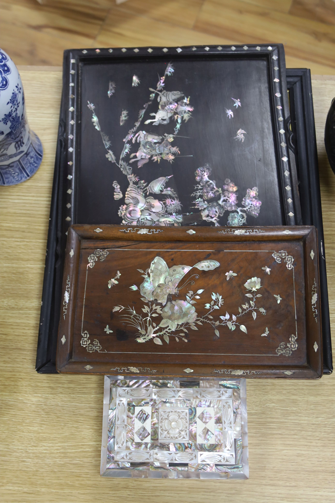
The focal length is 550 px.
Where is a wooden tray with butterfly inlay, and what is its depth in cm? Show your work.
Position in the image: (191, 301)
Edge pixels: (64, 301), (317, 303)
Size in the image = √((317 − 64)² + (303 − 301)²) = 253 px
Actual size ≈ 28.5 cm
Distance from the camera = focal length × actual size / size in the image = 550 × 28.5 / 253 = 62.0 cm
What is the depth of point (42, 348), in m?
0.677
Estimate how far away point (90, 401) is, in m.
0.680
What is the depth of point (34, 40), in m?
0.900
